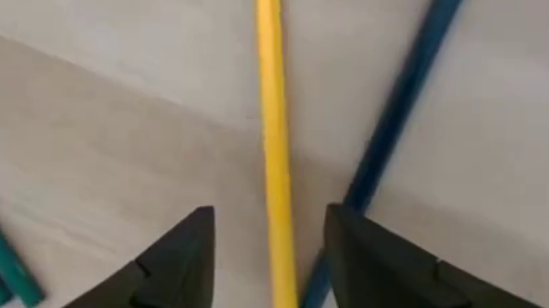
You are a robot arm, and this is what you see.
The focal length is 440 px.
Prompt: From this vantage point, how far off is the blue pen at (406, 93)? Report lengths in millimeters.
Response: It's 126 mm away.

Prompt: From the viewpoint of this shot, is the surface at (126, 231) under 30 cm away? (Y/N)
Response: Y

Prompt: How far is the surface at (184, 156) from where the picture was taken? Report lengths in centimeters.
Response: Depth: 14.8 cm.

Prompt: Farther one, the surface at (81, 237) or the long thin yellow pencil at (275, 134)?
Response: The surface at (81, 237) is farther.

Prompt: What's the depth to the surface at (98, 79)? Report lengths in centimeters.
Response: Somewhere near 14.8 cm.

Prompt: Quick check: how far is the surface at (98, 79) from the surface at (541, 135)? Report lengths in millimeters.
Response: ~139 mm

